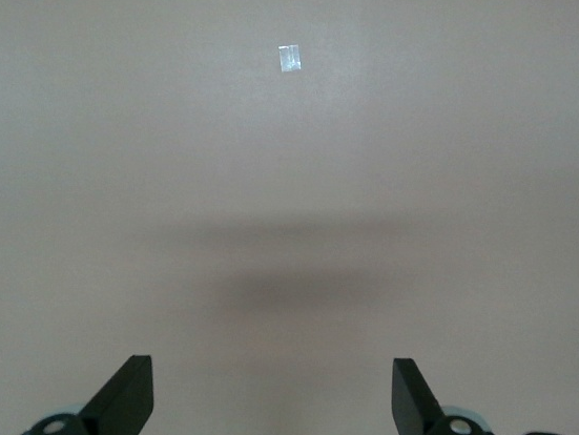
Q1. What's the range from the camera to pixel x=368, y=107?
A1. 51.1 cm

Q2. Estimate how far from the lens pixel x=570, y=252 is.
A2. 54.5 cm

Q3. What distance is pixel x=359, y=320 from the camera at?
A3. 57.5 cm

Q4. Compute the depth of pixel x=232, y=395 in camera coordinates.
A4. 60.9 cm

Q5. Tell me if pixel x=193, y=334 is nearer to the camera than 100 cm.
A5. Yes

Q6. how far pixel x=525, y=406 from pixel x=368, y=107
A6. 49.7 cm

